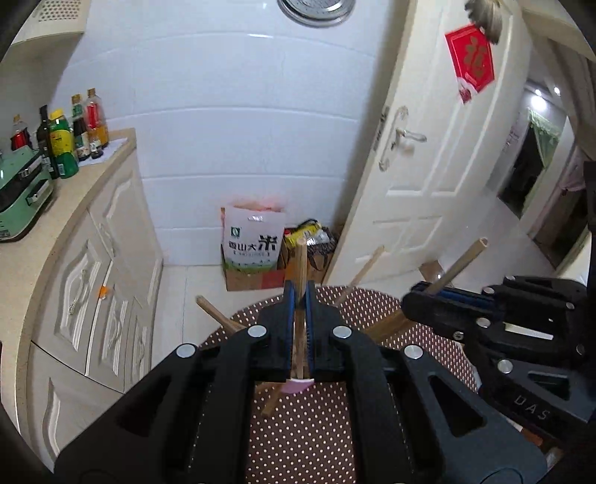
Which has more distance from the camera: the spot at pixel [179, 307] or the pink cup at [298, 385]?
the spot at pixel [179, 307]

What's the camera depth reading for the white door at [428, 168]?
0.854 m

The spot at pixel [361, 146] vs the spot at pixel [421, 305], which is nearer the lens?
the spot at pixel [421, 305]

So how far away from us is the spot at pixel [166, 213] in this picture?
0.956 m

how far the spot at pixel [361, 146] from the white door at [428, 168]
0.319 m

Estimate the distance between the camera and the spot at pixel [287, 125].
0.828 m

